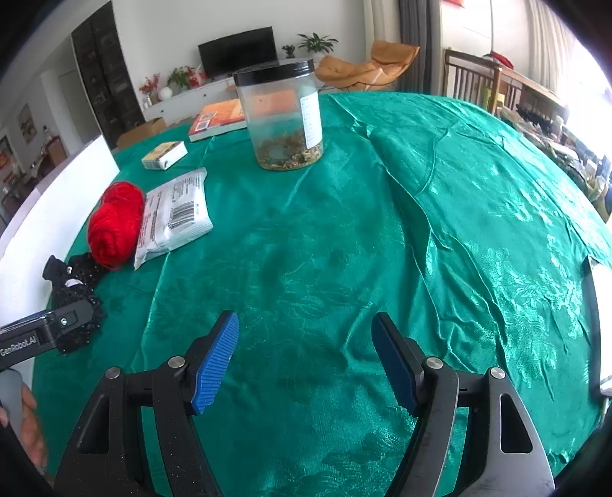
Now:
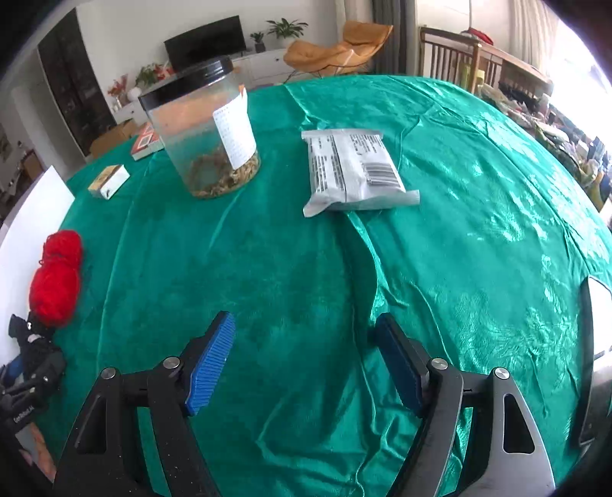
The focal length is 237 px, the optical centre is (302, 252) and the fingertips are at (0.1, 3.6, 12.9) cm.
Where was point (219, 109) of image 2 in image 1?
[304, 97]
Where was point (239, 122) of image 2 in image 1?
[315, 112]
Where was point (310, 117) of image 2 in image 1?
[359, 122]
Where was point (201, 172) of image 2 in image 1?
[270, 151]
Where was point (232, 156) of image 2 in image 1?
[308, 136]
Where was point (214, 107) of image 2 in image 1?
[301, 95]
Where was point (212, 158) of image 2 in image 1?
[285, 138]
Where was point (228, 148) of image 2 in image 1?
[306, 129]
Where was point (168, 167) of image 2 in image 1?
[229, 148]
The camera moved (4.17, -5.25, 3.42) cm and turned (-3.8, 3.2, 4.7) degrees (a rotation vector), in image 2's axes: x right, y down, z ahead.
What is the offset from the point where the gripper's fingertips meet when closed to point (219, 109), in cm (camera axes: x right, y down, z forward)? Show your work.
Same point in image 1: (304, 97)
Lens distortion: too large to triangulate
Depth ≈ 14.6 cm
Right of the camera ≈ -6.3 cm
Down from the camera ≈ -10.8 cm
Offset = (right, down, depth) - fingertips = (-6.3, -10.8, 14.6) - (0.1, 3.6, 12.9) = (-6.4, -14.4, 1.7) cm
Between the fingers? no
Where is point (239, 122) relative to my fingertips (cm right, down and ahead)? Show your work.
Same point in image 1: (315, 112)
Lens distortion: too large to triangulate
Depth ≈ 16.8 cm
Right of the camera ≈ -5.2 cm
Down from the camera ≈ -10.7 cm
Offset = (right, down, depth) - fingertips = (-5.2, -10.7, 16.8) - (0.1, 3.6, 12.9) = (-5.3, -14.3, 3.9) cm
Between the fingers? no
